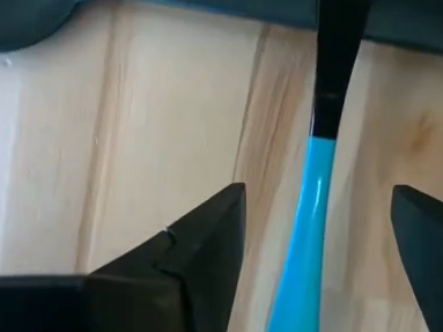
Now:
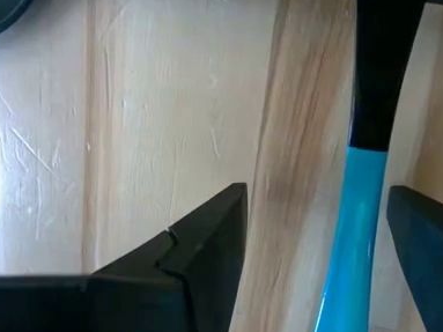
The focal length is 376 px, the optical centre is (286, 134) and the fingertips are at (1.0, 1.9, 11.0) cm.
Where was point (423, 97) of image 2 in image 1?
[362, 110]
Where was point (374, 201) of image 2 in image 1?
[326, 181]
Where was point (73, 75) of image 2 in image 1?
[90, 82]
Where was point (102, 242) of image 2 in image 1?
[99, 223]
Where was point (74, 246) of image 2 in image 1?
[72, 228]
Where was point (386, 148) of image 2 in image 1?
[335, 139]
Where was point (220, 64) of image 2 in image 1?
[212, 78]
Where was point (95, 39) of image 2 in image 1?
[112, 55]
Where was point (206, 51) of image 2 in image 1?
[202, 68]
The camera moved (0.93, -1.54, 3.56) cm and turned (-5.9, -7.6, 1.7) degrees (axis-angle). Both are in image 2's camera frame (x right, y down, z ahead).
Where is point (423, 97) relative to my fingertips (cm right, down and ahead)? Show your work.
Same point in image 1: (362, 110)
Lens distortion: small
With the camera's turn undone = (362, 110) rotated by (5.9, 7.6, -1.7) degrees = (416, 66)
Disparity in y = 66 − 97 = -31 px
Pixels from centre = 66 − 134 = -68 px
Depth = (focal length × move down − pixels from centre × move ahead) / disparity = (376 × (-1.54) − (-68) × 3.56) / (-31) = (-579.04 − (-242.08)) / (-31) = -336.96 / (-31) = 10.9 cm
Right of the camera = (x − centre x) × depth / focal length = (423 − 286) × 10.9 / 376 = 4.0 cm
Down from the camera = (y − centre y) × depth / focal length = (97 − 134) × 10.9 / 376 = -1.1 cm
From the fingertips = (right, down, depth) − fingertips = (4.0, -1.1, 10.9) − (1.0, 1.9, 11.0) = (3.0, -3.0, -0.1) cm
Between the fingers? no
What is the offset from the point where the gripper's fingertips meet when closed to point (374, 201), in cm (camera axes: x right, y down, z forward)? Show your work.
Same point in image 1: (326, 181)
Lens distortion: small
With the camera's turn undone = (326, 181) rotated by (5.9, 7.6, -1.7) degrees = (378, 141)
Disparity in y = 141 − 201 = -60 px
Pixels from centre = 141 − 134 = 7 px
Depth = (focal length × move down − pixels from centre × move ahead) / disparity = (376 × (-1.54) − 7 × 3.56) / (-60) = (-579.04 − 24.92) / (-60) = -603.96 / (-60) = 10.1 cm
Right of the camera = (x − centre x) × depth / focal length = (374 − 286) × 10.1 / 376 = 2.4 cm
Down from the camera = (y − centre y) × depth / focal length = (201 − 134) × 10.1 / 376 = 1.8 cm
From the fingertips = (right, down, depth) − fingertips = (2.4, 1.8, 10.1) − (1.0, 1.9, 11.0) = (1.4, -0.1, -0.9) cm
Between the fingers? yes
